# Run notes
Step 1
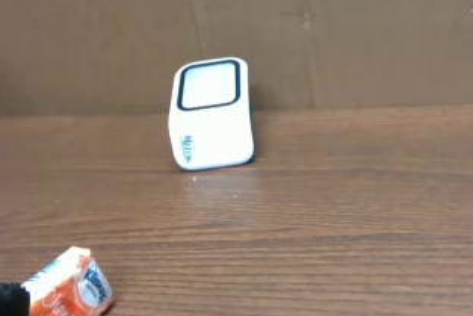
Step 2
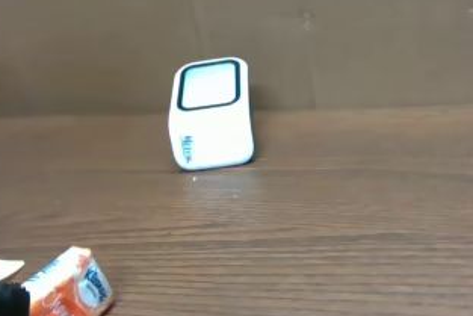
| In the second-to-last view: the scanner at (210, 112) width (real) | 91 millimeters |
